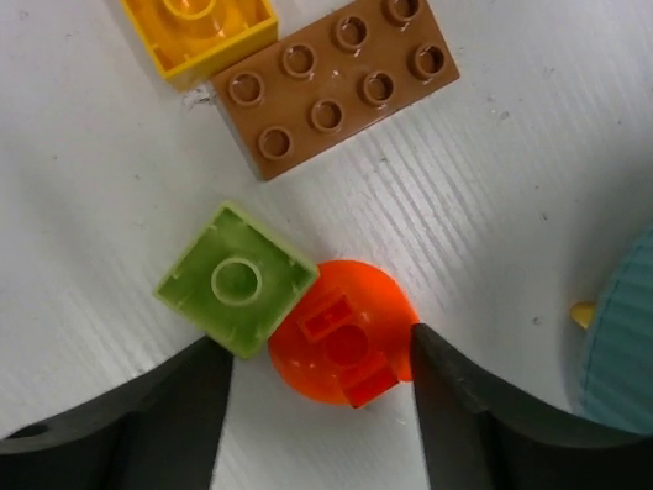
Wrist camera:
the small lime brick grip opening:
3.1 cm.
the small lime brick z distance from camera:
13.1 cm.
